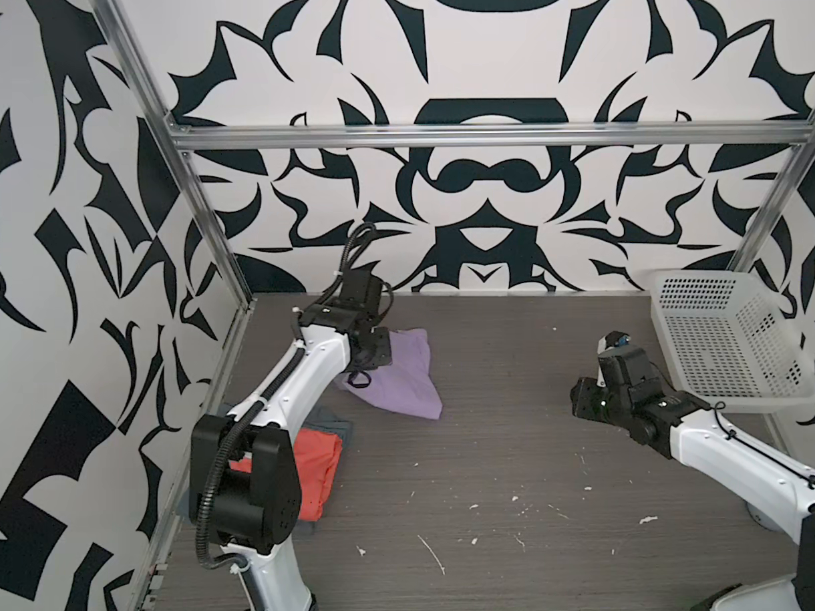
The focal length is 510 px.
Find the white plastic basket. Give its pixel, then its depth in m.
(727, 344), 1.139 m
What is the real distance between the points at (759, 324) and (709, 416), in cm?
63.3
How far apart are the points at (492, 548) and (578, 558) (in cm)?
14.4
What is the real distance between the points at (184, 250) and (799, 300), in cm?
124.7
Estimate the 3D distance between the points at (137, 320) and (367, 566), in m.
0.582
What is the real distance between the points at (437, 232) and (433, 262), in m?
0.093
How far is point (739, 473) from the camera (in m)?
0.535
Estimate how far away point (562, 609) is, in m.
0.796
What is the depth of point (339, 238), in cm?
115.1
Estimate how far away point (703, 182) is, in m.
1.057
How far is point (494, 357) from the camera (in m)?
1.110
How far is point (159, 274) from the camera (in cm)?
97.0
